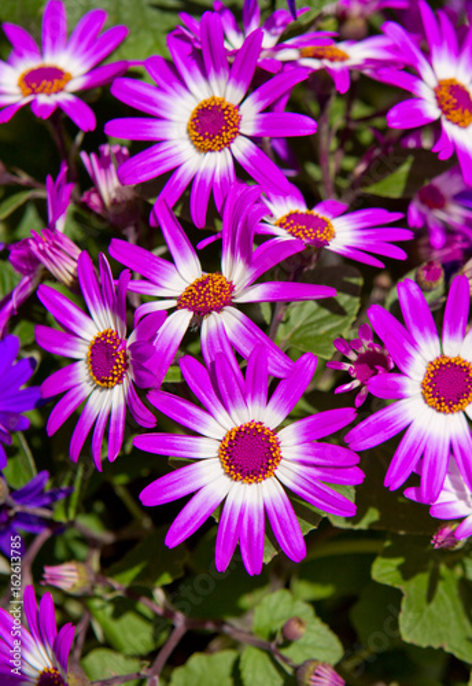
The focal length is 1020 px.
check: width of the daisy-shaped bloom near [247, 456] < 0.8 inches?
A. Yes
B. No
B
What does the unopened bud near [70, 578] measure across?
0.3 inches.
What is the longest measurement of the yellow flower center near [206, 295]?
0.5 inches.
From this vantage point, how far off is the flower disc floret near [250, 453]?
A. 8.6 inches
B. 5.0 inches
A
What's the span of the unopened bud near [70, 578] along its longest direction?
0.5 inches.
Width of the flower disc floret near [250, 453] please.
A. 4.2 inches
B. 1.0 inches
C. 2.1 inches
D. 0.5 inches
D
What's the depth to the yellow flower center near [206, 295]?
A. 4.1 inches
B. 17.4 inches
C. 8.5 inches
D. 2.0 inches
C
